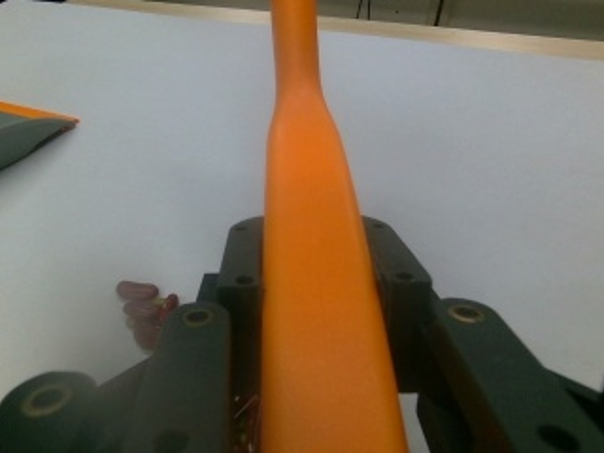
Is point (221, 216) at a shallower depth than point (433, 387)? No.
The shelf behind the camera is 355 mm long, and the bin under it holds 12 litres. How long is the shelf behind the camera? 355 mm
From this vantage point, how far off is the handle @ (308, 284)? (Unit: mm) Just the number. 79
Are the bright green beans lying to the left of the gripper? The beans to the left of the gripper are dark red, not bright green.
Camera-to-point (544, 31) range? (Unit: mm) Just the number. 1256
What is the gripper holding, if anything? It is holding a long orange handle.
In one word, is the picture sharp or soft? Soft
